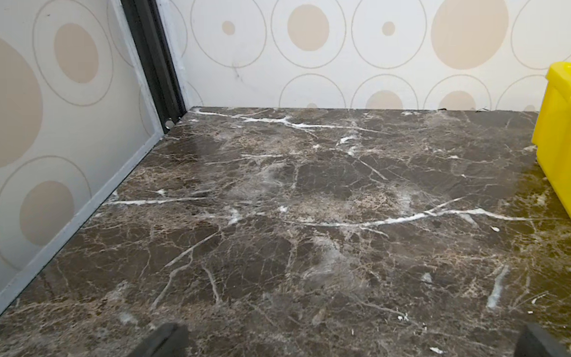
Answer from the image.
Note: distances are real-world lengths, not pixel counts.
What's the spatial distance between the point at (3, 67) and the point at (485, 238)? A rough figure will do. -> Looks like 432 mm.
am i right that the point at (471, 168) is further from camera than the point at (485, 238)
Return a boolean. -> true
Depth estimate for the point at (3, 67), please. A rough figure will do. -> Somewhere near 333 mm.
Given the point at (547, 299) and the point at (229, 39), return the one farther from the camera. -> Looks like the point at (229, 39).
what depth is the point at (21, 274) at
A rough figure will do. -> Depth: 358 mm.
